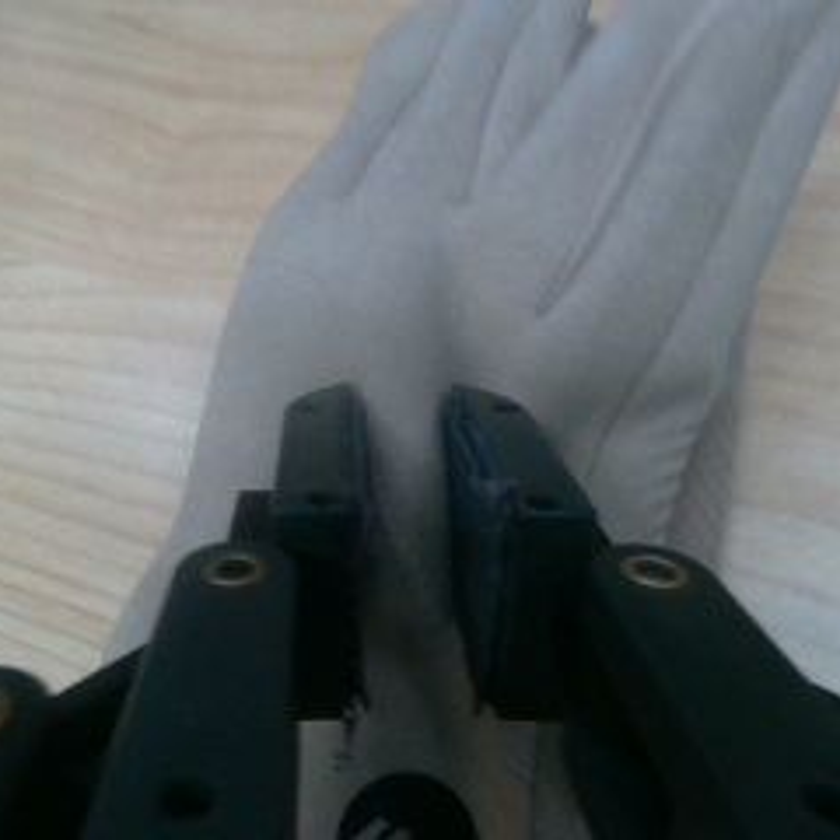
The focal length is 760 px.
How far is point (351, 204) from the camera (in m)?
0.124
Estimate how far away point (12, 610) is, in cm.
14.0
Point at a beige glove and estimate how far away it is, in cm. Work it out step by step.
Location: (512, 246)
Edge pixels: (240, 297), (724, 470)
Size in pixels = √((724 - 240)² + (470 - 297)²) = 514 px
Physical size ≈ 8.2 cm
Depth = focal length · physical size / size in pixels = 760 · 8.2 / 514 = 12.1 cm
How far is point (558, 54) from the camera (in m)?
0.138
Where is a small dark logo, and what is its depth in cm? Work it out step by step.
Location: (404, 806)
Edge pixels: (351, 806), (463, 806)
Size in pixels = 463 - 351 = 112 px
Physical size ≈ 1.0 cm
Depth = focal length · physical size / size in pixels = 760 · 1.0 / 112 = 6.8 cm
